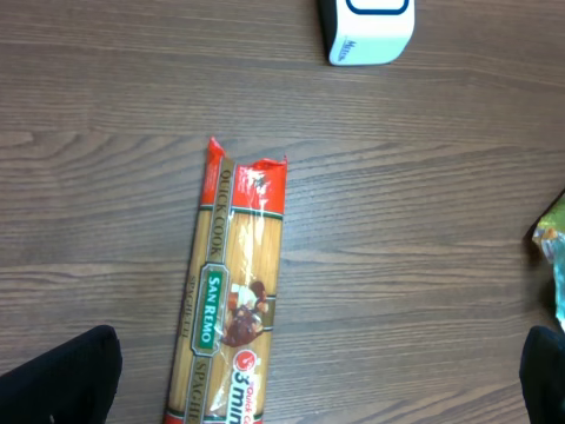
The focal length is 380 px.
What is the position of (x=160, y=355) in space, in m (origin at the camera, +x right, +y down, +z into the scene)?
(-0.111, 0.132, 0.362)

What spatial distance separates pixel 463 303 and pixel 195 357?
295 millimetres

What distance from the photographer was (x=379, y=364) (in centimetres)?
39.5

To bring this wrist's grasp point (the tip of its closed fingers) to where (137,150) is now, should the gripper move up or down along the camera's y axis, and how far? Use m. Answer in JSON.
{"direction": "up", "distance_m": 0.095}

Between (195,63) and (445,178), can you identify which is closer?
(195,63)

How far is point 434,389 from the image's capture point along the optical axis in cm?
40.1

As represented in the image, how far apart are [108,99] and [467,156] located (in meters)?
0.406

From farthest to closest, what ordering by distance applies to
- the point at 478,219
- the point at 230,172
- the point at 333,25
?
the point at 478,219
the point at 333,25
the point at 230,172

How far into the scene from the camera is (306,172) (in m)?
0.413

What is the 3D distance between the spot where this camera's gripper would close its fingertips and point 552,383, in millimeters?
53

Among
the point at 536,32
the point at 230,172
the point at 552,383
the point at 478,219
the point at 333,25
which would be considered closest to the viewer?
the point at 552,383

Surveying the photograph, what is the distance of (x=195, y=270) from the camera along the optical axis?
35.6 centimetres

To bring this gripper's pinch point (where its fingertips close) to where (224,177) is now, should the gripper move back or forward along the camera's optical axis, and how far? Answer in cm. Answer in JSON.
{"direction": "forward", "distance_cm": 27.9}

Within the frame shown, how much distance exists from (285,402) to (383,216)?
21.7 cm

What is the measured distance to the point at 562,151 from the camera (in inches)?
18.93

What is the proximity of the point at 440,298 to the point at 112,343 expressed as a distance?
39.6 cm

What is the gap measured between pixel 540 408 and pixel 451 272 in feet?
1.231

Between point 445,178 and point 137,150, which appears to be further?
point 445,178

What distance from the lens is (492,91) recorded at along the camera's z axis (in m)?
0.475

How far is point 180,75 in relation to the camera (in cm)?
40.7

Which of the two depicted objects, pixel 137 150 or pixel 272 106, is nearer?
pixel 137 150

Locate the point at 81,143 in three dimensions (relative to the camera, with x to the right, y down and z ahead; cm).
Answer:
(-19.0, -6.6, 37.9)

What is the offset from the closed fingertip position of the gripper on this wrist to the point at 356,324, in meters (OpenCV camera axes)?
(0.071, 0.084, 0.302)

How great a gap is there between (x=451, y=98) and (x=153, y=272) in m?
0.399

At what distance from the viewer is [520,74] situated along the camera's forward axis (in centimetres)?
48.9

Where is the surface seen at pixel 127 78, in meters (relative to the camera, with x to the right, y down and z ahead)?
(-0.154, -0.134, 0.397)

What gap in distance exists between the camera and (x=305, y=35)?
43.9 centimetres
